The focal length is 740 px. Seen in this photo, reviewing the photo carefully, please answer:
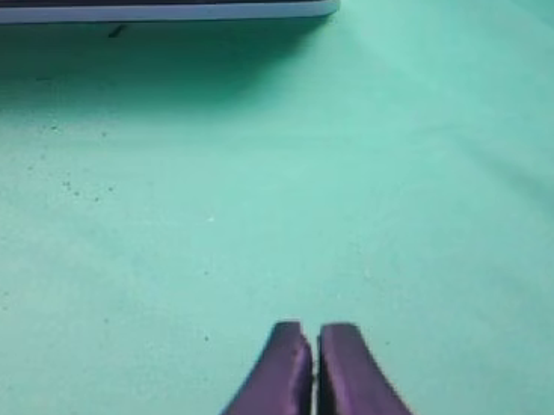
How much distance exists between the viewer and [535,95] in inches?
15.56

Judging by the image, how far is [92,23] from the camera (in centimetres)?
47.7

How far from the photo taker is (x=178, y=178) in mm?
359

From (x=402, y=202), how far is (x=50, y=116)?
19.5 cm

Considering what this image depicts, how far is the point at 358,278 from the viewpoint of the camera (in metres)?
0.308

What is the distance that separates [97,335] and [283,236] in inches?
3.42

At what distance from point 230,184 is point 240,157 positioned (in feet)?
0.068

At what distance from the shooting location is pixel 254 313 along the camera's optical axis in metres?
0.298

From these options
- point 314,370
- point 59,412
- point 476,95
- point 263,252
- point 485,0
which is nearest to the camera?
point 314,370

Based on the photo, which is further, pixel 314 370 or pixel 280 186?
pixel 280 186

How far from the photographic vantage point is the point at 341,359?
0.101 meters

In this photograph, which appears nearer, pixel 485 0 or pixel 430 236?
pixel 430 236

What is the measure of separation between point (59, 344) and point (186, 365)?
5.0 cm

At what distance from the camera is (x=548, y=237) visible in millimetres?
319

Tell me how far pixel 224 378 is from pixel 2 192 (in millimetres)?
152

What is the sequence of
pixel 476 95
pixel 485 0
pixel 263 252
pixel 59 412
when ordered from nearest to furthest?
pixel 59 412 → pixel 263 252 → pixel 476 95 → pixel 485 0

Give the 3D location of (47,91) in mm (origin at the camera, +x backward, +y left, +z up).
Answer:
(-420, 128, 66)

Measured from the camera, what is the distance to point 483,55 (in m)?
0.428

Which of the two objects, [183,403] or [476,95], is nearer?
[183,403]

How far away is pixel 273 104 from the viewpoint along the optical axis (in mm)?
401

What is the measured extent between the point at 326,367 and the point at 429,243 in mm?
229

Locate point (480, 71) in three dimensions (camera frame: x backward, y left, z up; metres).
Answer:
(-0.415, -0.117, 0.078)

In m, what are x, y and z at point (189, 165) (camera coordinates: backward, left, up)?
(-0.366, 0.043, 0.021)
